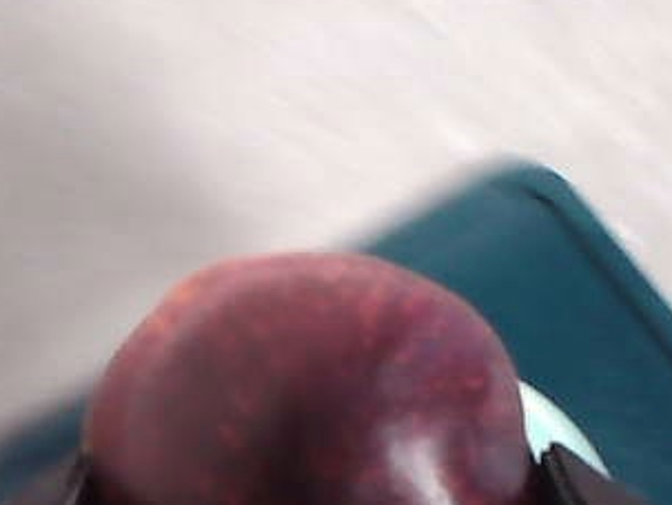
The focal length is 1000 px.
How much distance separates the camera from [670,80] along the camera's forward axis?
45.3cm

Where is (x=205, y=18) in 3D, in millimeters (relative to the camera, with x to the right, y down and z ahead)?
(-57, -102, 436)

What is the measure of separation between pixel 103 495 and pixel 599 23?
0.402 m

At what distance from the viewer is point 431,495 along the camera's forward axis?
10.2 centimetres

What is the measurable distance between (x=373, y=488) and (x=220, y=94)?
339 millimetres

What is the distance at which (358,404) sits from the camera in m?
0.103

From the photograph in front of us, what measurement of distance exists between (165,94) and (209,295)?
31.7cm

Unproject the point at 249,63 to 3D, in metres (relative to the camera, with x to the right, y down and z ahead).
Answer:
(-0.037, -0.082, 0.430)

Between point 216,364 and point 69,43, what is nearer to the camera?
point 216,364

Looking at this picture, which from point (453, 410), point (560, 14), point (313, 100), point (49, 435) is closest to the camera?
point (453, 410)

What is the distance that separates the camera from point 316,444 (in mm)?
101

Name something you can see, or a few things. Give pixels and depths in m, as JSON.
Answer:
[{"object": "plum", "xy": [311, 497], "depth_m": 0.100}]

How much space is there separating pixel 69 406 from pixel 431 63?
211 mm

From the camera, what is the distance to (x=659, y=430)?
0.382 m

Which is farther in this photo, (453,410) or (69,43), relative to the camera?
(69,43)

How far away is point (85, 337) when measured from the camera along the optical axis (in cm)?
37.4

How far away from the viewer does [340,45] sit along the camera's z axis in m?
0.440

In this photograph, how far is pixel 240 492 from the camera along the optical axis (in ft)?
0.330
